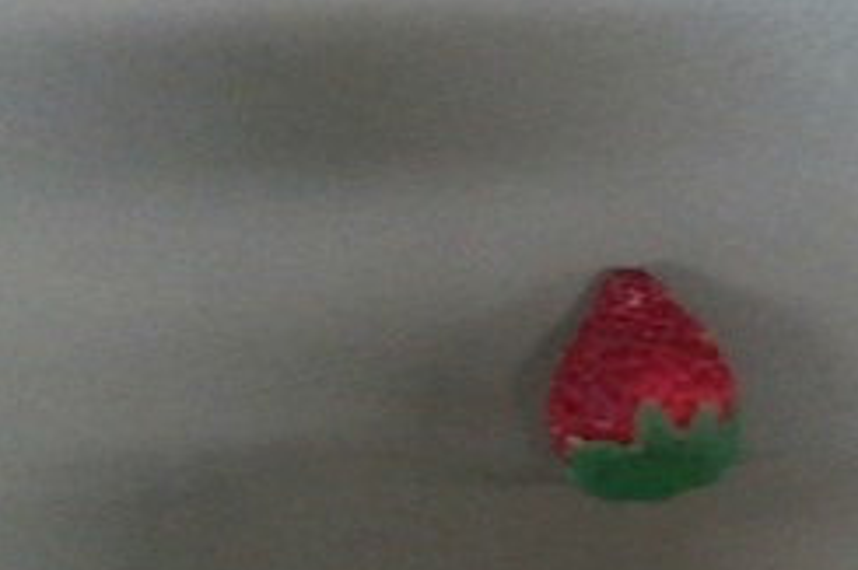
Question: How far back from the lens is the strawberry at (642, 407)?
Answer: 21.5 centimeters

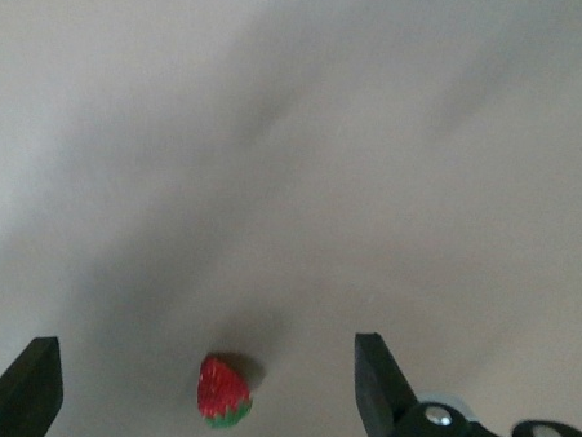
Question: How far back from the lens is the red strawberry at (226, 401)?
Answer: 28.4 centimeters

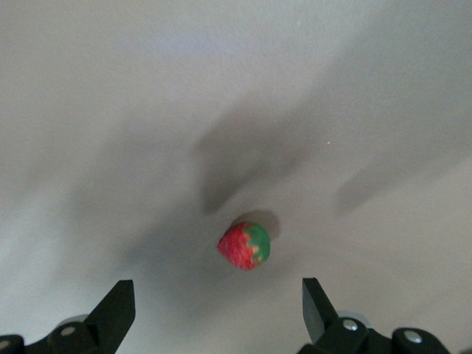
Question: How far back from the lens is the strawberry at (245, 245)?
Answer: 19.3 centimeters

